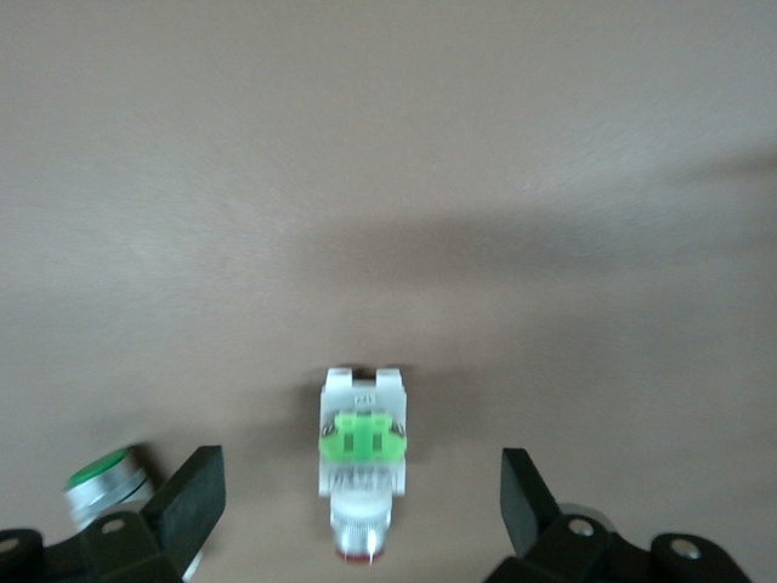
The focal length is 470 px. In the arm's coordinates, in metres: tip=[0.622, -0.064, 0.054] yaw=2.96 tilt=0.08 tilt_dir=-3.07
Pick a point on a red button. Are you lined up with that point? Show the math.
Red button: pixel (358, 452)
Going straight down, the gripper lands at: (362, 442)
Error right in the image ≈ -0.001 m
Error up in the image ≈ -0.004 m
Image right, in the arm's axes = (cos(yaw), sin(yaw)) = (cos(2.96), sin(2.96)) = (-0.984, 0.181)
Image up, in the arm's axes = (-sin(yaw), cos(yaw)) = (-0.181, -0.984)
Move = error right * image right + error up * image up = -0.001 * (-0.984, 0.181) + (-0.004) * (-0.181, -0.984) = (0.002, 0.004) m
Target = tip + move = (0.622, -0.064) + (0.002, 0.004) = (0.624, -0.060) m
Distance to move = sqrt(0.002^2 + 0.004^2) = 0.004 m
Lined up (within 0.02 m)? 0.004 < 0.02, so yes
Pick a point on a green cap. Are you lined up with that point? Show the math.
Green cap: pixel (97, 470)
Going straight down, the gripper lands at: (362, 442)
Error right in the image ≈ -0.110 m
Error up in the image ≈ -0.010 m
Image right, in the arm's axes = (cos(yaw), sin(yaw)) = (cos(2.96), sin(2.96)) = (-0.984, 0.181)
Image up, in the arm's axes = (-sin(yaw), cos(yaw)) = (-0.181, -0.984)
Move = error right * image right + error up * image up = -0.110 * (-0.984, 0.181) + (-0.010) * (-0.181, -0.984) = (0.110, -0.010) m
Target = tip + move = (0.622, -0.064) + (0.110, -0.010) = (0.732, -0.074) m
Distance to move = sqrt(0.110^2 + (-0.010)^2) = 0.110 m
Lined up (within 0.02 m)? 0.110 >= 0.02, so no
